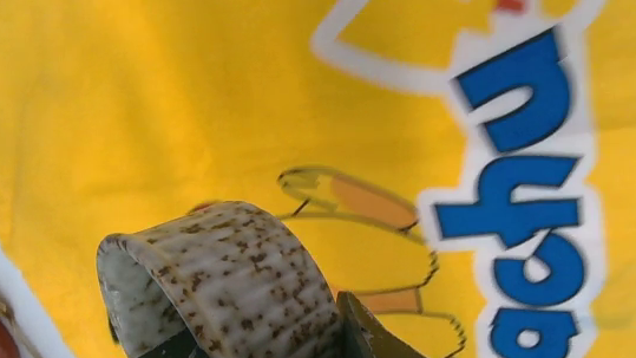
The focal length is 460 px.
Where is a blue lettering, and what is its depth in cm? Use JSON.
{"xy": [530, 65], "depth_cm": 19.4}
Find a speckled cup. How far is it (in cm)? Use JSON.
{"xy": [223, 273], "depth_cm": 10.6}
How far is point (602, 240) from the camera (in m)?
0.220
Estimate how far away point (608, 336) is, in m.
0.245
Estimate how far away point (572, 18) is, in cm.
18.0
